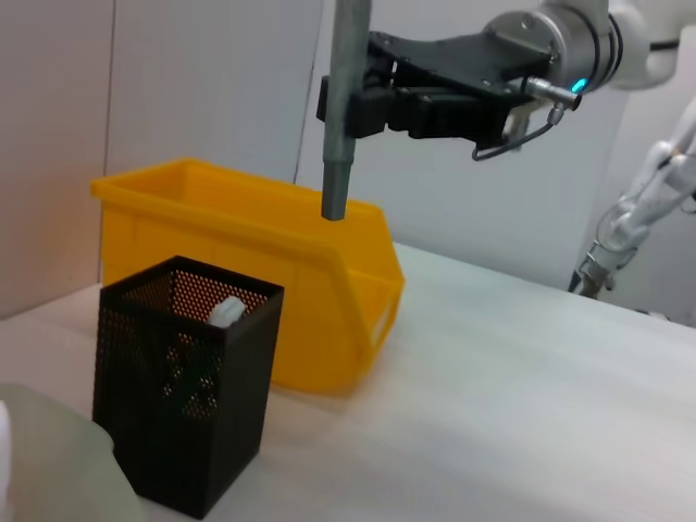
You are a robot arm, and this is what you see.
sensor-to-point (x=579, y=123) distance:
81.8cm
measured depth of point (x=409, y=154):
89.3cm
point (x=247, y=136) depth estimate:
78.6cm
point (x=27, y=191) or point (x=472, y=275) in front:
Point (x=27, y=191)
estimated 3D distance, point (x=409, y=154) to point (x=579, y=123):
21.4cm
